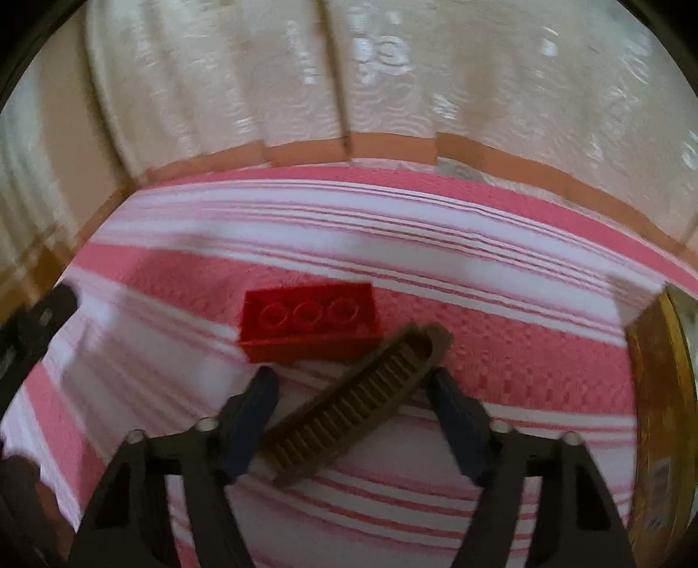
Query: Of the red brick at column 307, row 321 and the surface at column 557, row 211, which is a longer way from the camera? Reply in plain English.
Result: Measured from the camera, the farther of the red brick at column 307, row 321 and the surface at column 557, row 211 is the surface at column 557, row 211.
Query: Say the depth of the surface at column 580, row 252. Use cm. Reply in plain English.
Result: The distance between the lens and the surface at column 580, row 252 is 17.1 cm.
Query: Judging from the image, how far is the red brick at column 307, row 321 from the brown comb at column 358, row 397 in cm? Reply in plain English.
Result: As the crow flies, the red brick at column 307, row 321 to the brown comb at column 358, row 397 is 4.1 cm.
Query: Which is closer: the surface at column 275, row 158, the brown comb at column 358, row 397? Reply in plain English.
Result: For the surface at column 275, row 158 versus the brown comb at column 358, row 397, closer to the camera is the brown comb at column 358, row 397.
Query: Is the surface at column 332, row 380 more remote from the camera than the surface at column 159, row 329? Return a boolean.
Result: False
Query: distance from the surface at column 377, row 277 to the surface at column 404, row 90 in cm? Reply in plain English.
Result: Going straight from the surface at column 377, row 277 to the surface at column 404, row 90 covers 16.9 cm.
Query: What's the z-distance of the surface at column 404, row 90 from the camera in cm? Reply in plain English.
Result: The depth at the surface at column 404, row 90 is 17.4 cm.
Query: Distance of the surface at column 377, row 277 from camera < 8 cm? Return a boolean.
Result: False
